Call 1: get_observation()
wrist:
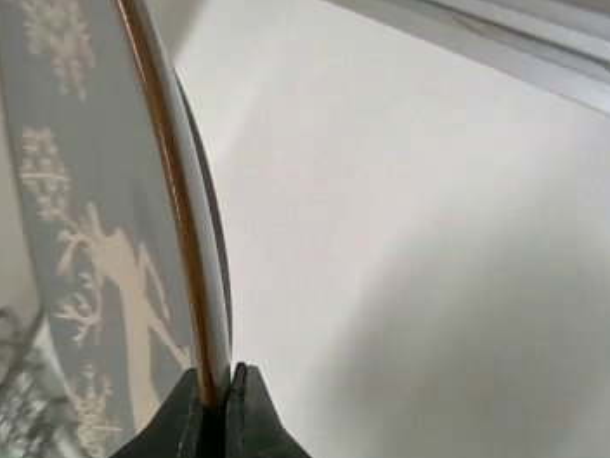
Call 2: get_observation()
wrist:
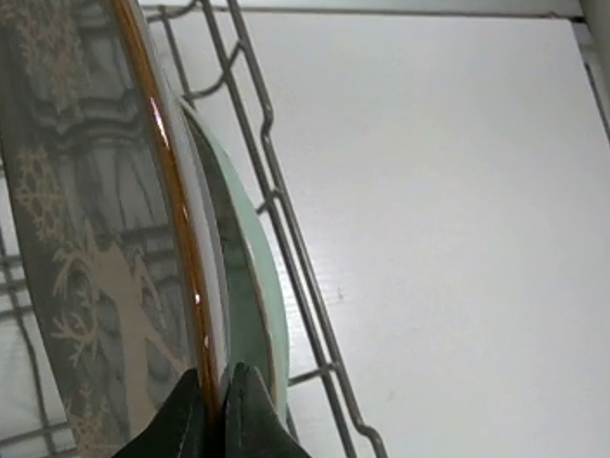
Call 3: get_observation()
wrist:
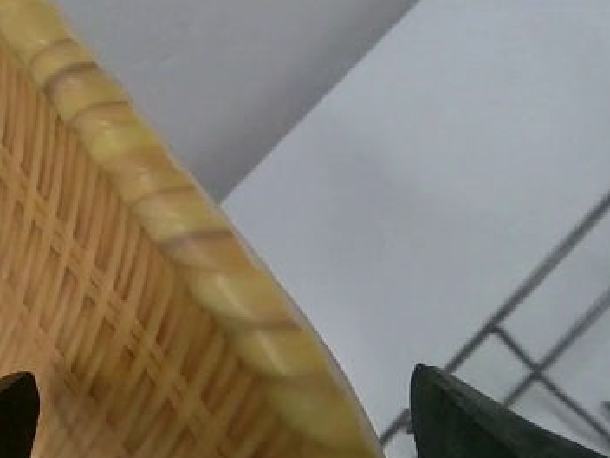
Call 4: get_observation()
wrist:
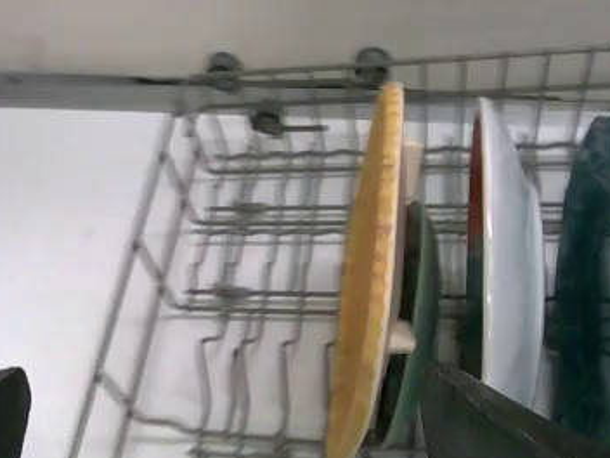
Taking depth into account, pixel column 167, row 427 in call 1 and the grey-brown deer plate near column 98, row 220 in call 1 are 9 cm apart.
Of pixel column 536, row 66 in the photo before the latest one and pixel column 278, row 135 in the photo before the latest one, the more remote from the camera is pixel column 278, row 135 in the photo before the latest one.
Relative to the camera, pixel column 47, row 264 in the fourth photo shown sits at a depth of 60 cm.
